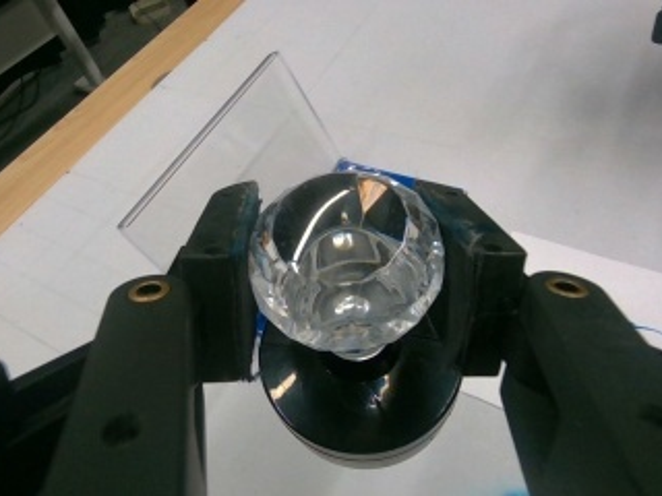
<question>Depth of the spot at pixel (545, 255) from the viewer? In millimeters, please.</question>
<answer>261 millimeters</answer>
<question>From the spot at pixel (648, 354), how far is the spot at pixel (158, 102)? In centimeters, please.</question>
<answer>42.1 centimeters</answer>
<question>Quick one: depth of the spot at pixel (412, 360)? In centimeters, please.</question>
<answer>10.5 centimeters</answer>
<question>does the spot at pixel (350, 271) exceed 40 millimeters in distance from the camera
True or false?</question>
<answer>true</answer>
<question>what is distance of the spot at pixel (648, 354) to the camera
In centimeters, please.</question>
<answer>6.4 centimeters</answer>
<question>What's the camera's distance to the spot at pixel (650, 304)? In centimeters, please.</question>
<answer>23.6 centimeters</answer>
